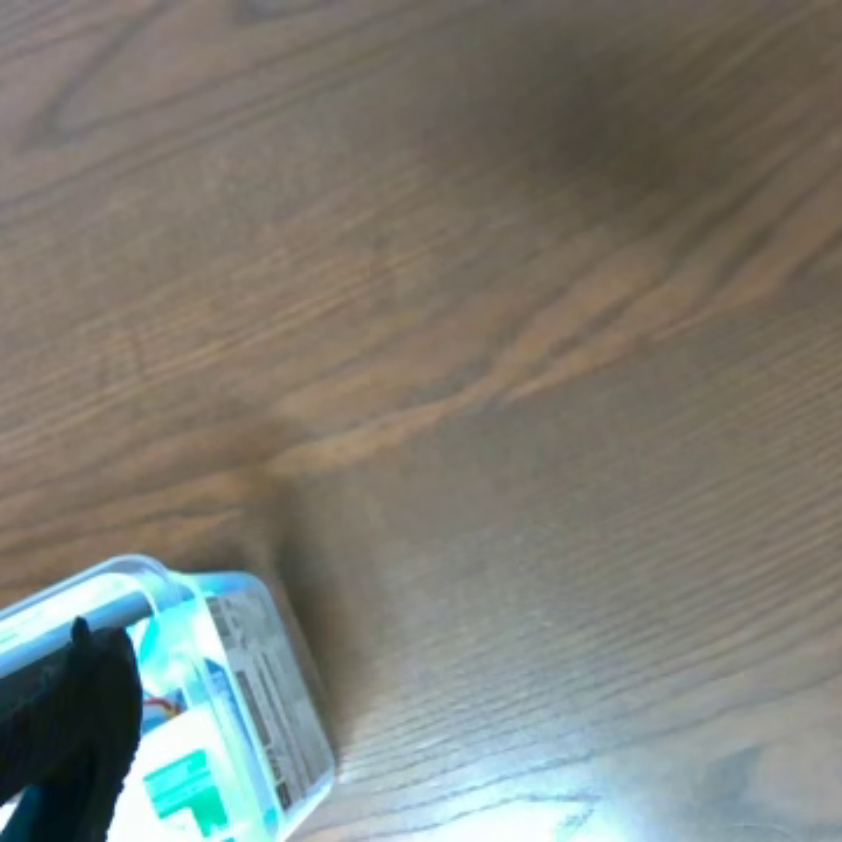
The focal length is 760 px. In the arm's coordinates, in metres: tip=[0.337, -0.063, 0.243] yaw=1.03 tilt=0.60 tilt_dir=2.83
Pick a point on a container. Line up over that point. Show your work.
Container: at (230, 770)
Where the gripper would land: (604, 583)
Error right in the picture ≈ -0.143 m
Error up in the picture ≈ -0.069 m
Picture right, in the arm's axes = (cos(yaw), sin(yaw)) = (cos(1.03), sin(1.03)) = (0.515, 0.857)
Picture up, in the arm's axes = (-sin(yaw), cos(yaw)) = (-0.857, 0.515)
Move = error right × picture right + error up × picture up = -0.143 × (0.515, 0.857) + (-0.069) × (-0.857, 0.515) = (-0.015, -0.158) m
Target = tip + move = (0.337, -0.063) + (-0.015, -0.158) = (0.322, -0.221) m
Length of the move = √((-0.015)² + (-0.158)²) = 0.159 m
Already lined up (within 0.02 m)? 0.159 ≥ 0.02, so no
